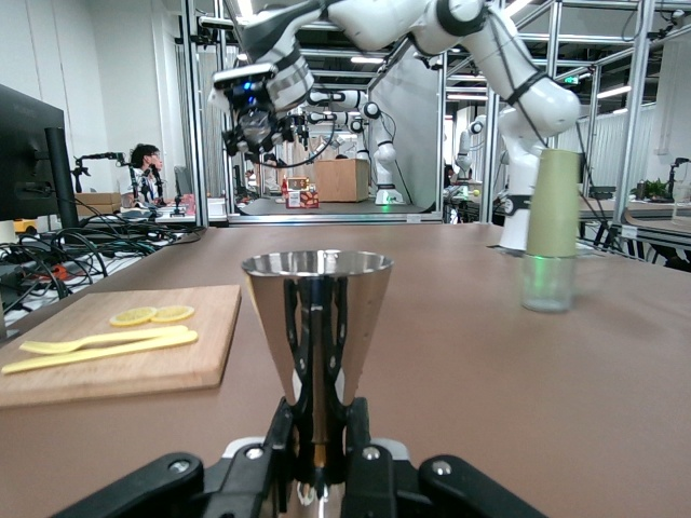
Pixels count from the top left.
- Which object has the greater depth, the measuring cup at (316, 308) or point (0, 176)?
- point (0, 176)
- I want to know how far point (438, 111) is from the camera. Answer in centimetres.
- about 228.4 centimetres
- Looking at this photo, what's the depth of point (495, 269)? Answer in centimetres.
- about 90.7 centimetres
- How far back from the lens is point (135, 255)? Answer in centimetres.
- about 112.1 centimetres
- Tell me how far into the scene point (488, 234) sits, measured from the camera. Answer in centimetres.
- about 145.9 centimetres
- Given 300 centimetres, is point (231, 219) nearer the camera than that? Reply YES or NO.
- YES
